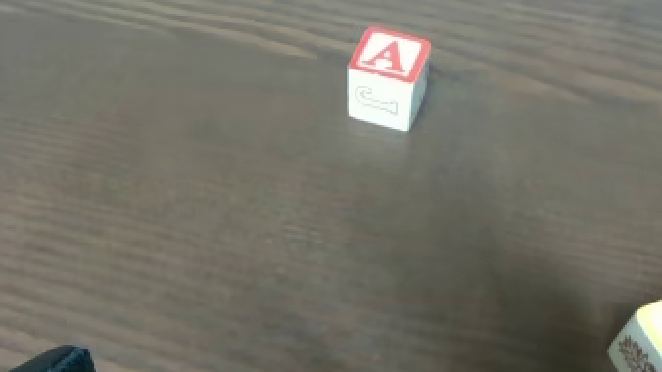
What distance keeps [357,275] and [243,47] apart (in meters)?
0.141

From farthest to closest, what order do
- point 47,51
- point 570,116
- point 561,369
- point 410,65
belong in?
point 47,51, point 570,116, point 410,65, point 561,369

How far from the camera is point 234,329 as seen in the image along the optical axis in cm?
23.2

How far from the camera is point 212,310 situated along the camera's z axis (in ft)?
0.776

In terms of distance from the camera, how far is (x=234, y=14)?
34.0 centimetres

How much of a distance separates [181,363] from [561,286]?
141 mm

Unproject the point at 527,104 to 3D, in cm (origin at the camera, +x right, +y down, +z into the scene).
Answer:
(9.4, -3.9, 29.6)

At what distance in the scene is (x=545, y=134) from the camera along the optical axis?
0.284 meters

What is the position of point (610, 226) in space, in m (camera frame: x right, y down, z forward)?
(0.115, 0.017, 0.254)

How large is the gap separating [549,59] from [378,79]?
104 millimetres

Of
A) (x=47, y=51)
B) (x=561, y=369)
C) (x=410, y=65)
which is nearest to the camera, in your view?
(x=561, y=369)

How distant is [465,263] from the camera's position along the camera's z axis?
24.5 cm

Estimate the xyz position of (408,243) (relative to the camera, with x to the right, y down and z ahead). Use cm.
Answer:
(3.1, 2.3, 25.1)

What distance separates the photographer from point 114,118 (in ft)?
0.970

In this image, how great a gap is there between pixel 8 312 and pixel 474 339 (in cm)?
16.7

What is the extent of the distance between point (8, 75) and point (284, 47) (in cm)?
13.2

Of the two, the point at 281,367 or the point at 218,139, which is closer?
the point at 281,367

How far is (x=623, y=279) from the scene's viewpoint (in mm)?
238

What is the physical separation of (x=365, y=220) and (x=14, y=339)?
13.3cm

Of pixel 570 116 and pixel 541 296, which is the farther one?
pixel 570 116

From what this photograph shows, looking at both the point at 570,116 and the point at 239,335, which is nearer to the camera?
the point at 239,335

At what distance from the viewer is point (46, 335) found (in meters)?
0.233

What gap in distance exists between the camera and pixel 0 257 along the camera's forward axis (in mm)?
253
